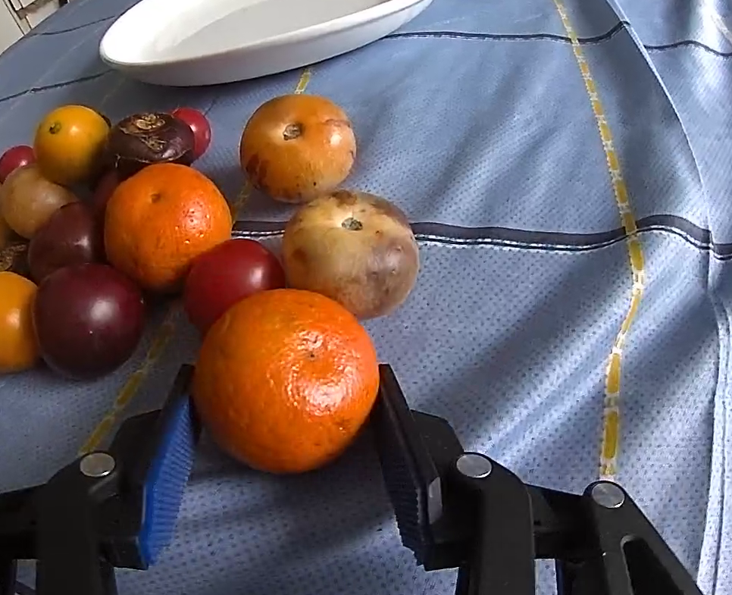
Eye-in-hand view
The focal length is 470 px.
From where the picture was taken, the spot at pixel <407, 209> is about 17 cm away.
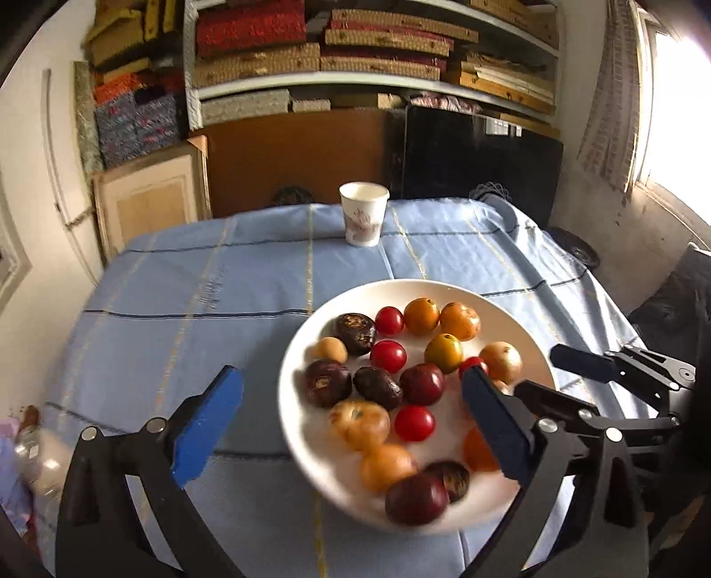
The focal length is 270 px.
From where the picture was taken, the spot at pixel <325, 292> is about 34 cm away.
